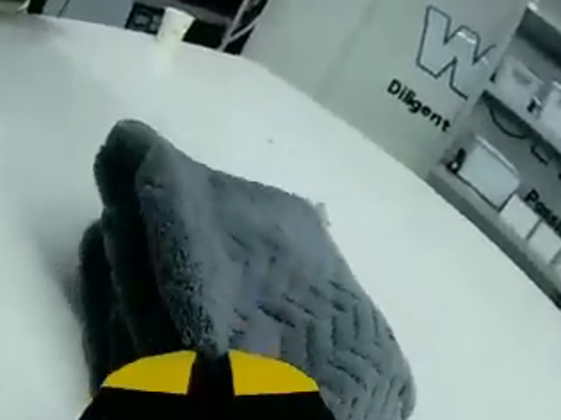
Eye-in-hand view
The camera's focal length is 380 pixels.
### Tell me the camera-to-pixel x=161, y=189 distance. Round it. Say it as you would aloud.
Fifteen centimetres

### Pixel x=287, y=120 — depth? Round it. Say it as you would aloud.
Seventy-five centimetres

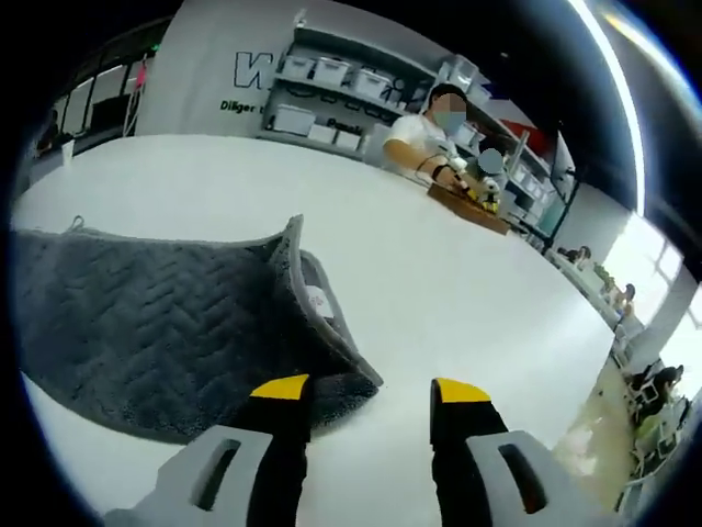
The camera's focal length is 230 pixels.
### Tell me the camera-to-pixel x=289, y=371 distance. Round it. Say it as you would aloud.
Thirteen centimetres

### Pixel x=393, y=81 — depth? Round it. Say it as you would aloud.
Two hundred five centimetres

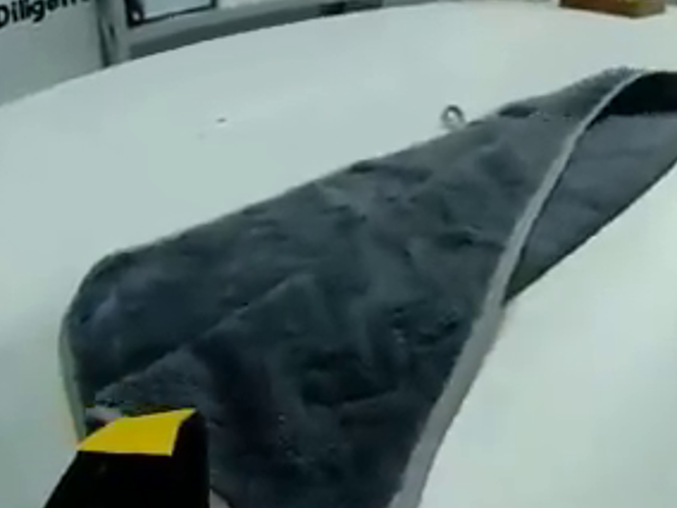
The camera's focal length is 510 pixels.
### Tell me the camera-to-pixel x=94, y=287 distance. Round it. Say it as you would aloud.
Twenty-seven centimetres

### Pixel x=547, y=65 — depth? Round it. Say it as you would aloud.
Sixty-three centimetres

